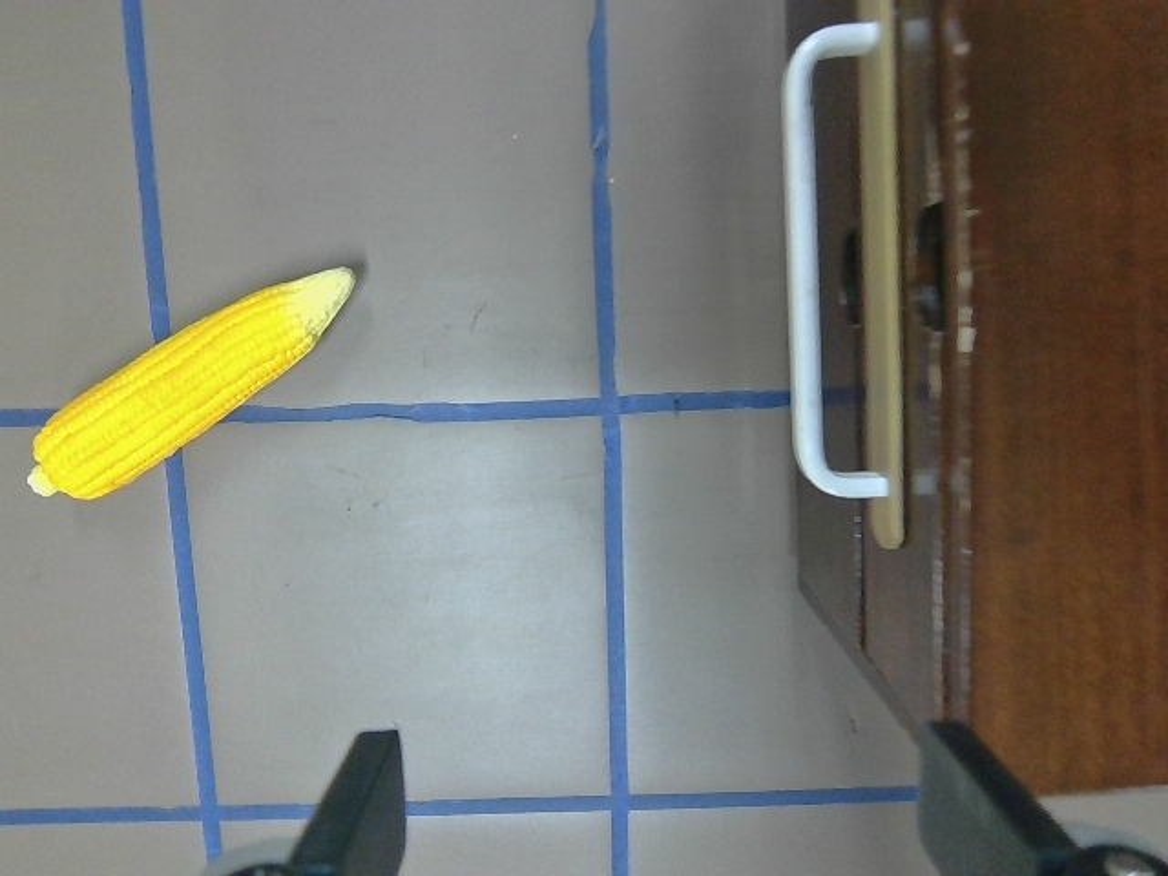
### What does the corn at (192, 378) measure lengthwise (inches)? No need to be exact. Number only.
8

